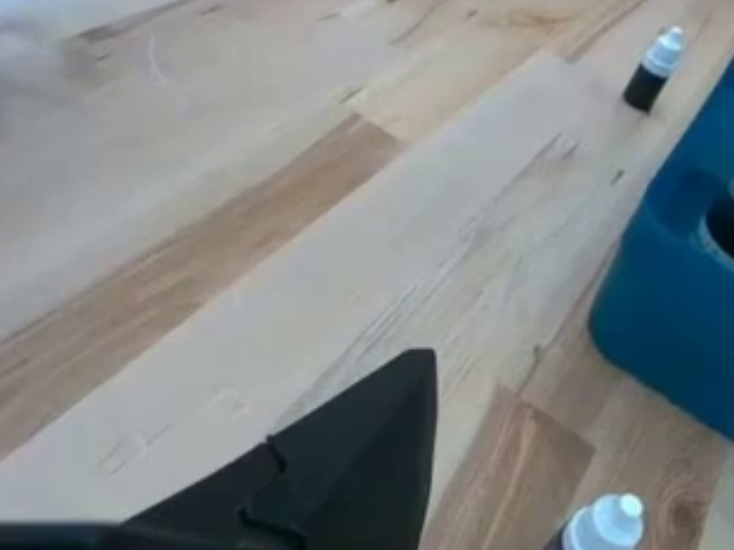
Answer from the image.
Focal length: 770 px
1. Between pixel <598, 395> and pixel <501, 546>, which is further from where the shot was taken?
pixel <598, 395>
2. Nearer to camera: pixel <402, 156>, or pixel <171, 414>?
pixel <171, 414>
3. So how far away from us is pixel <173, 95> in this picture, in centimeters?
33cm
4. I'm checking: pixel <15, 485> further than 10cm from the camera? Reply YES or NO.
YES
